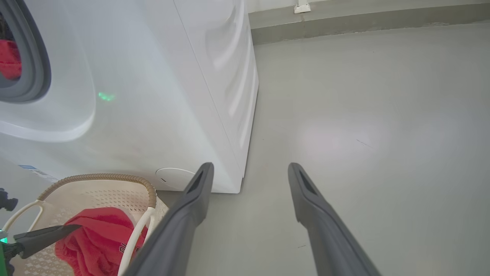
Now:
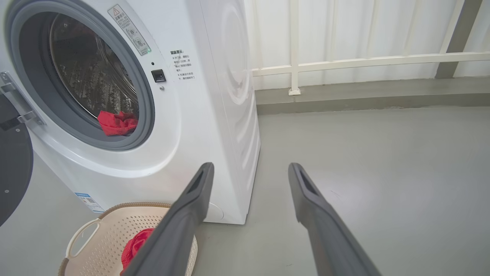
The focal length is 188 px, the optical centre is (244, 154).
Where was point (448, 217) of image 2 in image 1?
out of view
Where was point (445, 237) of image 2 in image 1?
out of view
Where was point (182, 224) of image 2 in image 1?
on the gripper
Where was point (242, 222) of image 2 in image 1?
[237, 191]
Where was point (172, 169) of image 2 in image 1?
[110, 126]
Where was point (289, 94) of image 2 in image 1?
[296, 12]
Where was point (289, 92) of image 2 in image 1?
[295, 9]
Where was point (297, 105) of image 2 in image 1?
[306, 26]
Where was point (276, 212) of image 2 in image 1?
[282, 173]
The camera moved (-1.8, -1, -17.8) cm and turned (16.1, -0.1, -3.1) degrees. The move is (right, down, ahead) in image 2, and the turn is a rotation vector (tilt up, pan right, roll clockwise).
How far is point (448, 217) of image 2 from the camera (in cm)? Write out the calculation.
In image 1: out of view, so can't triangulate
Estimated depth ≈ 47.9 cm
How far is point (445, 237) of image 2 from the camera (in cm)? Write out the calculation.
In image 1: out of view, so can't triangulate
Estimated depth ≈ 44.1 cm
